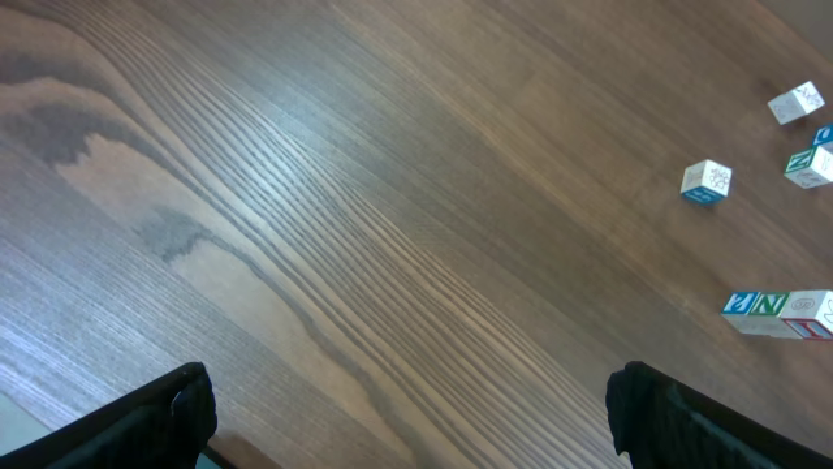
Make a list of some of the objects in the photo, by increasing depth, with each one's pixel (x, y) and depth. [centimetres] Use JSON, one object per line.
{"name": "white letter block", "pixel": [751, 313], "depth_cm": 39.4}
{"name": "white letter block", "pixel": [706, 181], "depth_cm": 41.4}
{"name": "white letter block", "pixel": [805, 99], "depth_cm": 45.4}

